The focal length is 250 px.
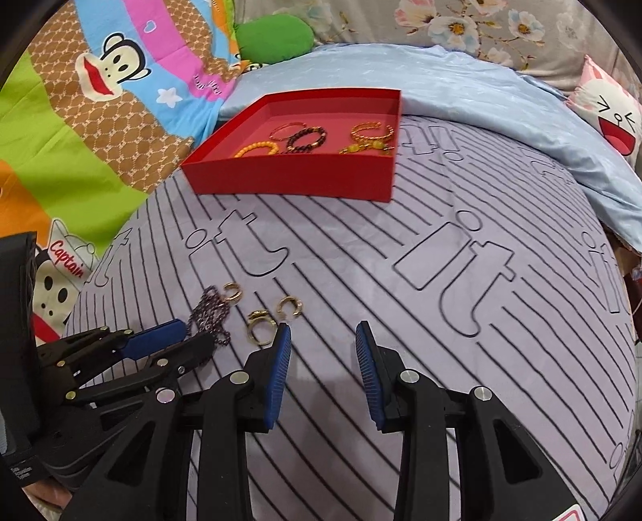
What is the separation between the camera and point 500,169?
231 mm

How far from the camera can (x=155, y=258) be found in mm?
225

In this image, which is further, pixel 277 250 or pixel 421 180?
pixel 421 180

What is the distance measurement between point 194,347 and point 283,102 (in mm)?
413

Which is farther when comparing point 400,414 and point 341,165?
point 341,165

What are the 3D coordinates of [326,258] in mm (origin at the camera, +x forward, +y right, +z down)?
(191, 3, -9)

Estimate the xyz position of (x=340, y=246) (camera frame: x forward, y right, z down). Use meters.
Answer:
(0.196, 0.014, -0.019)

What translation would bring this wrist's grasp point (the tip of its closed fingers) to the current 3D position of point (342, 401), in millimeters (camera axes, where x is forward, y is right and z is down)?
(3, 11, 41)

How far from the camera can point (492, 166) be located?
0.771ft

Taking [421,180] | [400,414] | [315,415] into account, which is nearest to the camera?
[400,414]

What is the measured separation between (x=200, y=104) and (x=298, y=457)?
2.020ft

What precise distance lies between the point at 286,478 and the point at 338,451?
0.037 m

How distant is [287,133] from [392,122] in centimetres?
16.0

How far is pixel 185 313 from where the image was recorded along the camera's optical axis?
0.599ft

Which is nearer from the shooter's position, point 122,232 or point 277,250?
point 277,250

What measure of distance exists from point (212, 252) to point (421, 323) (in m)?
0.186

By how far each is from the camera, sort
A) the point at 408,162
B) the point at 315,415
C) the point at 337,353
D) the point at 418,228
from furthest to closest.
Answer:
the point at 408,162 > the point at 418,228 > the point at 337,353 > the point at 315,415

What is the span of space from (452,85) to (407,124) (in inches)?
8.63

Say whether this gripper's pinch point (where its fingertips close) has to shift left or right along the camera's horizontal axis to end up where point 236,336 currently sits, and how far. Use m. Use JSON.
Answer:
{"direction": "left", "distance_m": 0.063}

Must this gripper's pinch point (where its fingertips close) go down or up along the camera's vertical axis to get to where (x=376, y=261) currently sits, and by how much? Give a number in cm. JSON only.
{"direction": "up", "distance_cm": 4.3}

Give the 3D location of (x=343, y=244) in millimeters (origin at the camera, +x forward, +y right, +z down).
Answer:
(196, 17, -20)

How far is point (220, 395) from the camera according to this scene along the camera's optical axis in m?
0.067

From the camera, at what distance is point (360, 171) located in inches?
7.67

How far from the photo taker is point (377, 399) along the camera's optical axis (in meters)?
0.072

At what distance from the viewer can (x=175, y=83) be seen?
365 mm

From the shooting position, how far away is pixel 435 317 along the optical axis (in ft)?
0.498

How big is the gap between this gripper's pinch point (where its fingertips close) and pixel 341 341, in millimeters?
29
